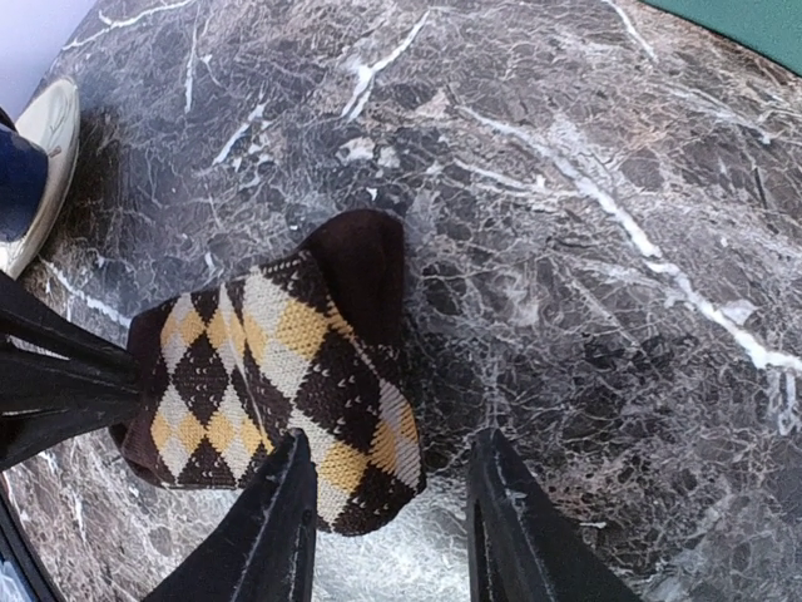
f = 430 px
[request] By how much, and which way, is the dark blue cup near (23, 206) off to the side of the gripper in millimetres? Reply in plain English.
[reply] It's 271 millimeters left.
[request] Verify: TCP axis passes within 10 millimeters of the sock near (271, 351).
[reply] no
[request] What distance along the pointing axis separates the jaws from the dark blue cup near (23, 206) in millimetres? Reply in plain English.
[reply] I'd say 176 millimeters.
[request] Along the gripper's axis, how far is the sock near (271, 351) ahead of the jaws in millimetres? Reply in plain English.
[reply] Around 30 millimeters to go.
